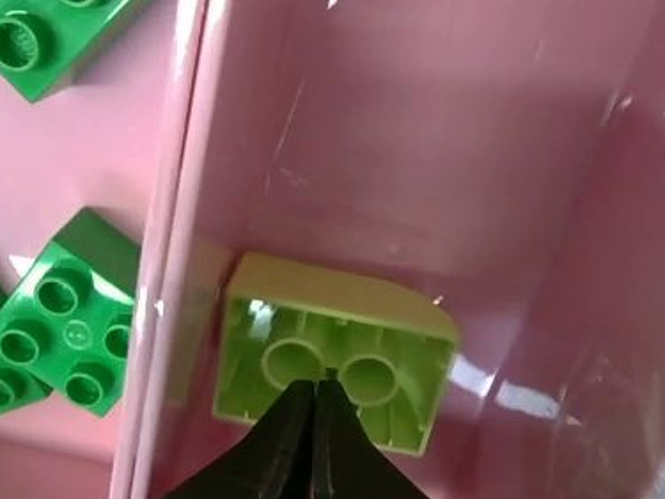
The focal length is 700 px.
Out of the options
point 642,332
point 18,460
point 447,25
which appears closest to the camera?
point 642,332

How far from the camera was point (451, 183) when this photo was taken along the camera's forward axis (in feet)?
0.484

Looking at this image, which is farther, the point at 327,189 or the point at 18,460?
the point at 18,460

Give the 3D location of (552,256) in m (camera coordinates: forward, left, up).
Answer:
(0.152, -0.048, -0.002)

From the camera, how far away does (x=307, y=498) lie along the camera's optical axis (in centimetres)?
8.2

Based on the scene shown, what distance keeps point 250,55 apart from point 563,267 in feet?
0.273

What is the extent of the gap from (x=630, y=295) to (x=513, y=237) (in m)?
0.038

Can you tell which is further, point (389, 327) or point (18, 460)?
point (18, 460)

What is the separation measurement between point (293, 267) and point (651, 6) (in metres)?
0.087

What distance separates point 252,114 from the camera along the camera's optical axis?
11.4cm

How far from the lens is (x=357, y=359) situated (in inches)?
5.54

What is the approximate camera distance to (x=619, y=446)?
10.8 centimetres

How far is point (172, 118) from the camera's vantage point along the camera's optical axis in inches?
3.06

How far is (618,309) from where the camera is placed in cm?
12.0

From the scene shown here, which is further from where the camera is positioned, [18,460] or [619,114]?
[18,460]

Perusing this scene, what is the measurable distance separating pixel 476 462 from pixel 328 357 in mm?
53

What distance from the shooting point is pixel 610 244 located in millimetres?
128

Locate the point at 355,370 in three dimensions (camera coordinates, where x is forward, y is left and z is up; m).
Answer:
(0.144, -0.005, -0.025)

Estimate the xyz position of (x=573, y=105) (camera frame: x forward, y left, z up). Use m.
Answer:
(0.140, -0.048, 0.028)

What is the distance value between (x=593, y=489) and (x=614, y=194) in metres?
0.055

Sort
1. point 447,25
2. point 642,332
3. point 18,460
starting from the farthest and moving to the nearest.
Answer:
point 18,460 > point 447,25 > point 642,332

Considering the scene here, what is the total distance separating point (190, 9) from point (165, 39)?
2.79 inches

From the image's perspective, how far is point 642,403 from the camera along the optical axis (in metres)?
0.105
